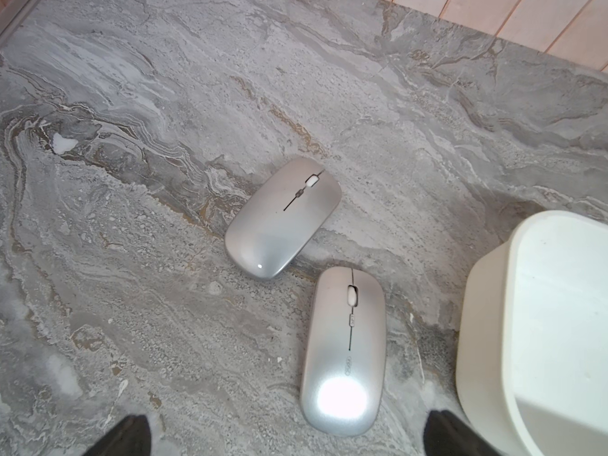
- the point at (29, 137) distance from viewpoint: 252 mm
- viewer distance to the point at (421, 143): 316 mm
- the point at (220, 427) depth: 193 mm
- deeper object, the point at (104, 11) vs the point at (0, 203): the point at (104, 11)
